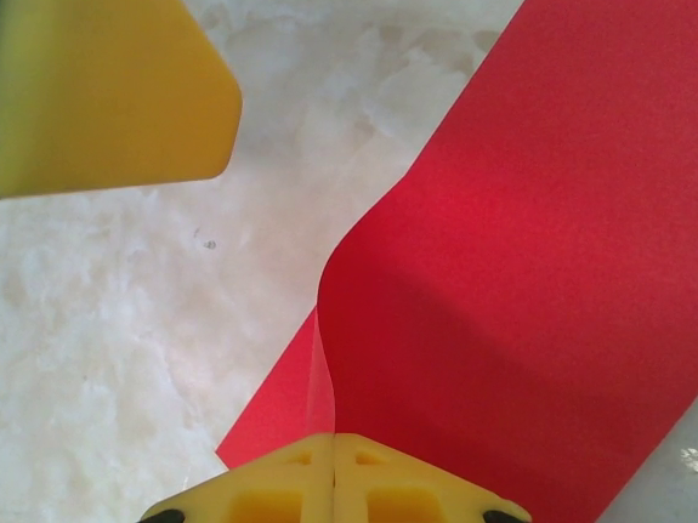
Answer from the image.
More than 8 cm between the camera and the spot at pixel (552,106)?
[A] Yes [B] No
A
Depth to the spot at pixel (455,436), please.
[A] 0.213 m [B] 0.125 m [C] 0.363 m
B
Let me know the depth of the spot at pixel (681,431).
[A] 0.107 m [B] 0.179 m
A
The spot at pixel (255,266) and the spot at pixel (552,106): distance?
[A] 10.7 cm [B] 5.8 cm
A
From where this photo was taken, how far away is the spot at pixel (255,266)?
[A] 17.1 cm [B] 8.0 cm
A
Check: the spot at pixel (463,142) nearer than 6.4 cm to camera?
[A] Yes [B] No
B
